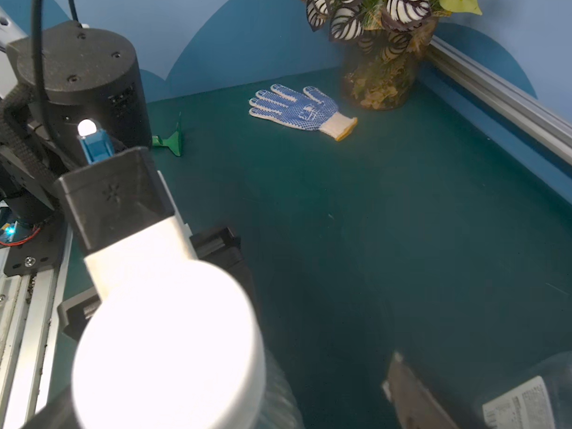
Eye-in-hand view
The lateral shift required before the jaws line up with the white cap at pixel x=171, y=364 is 2 cm to the left.
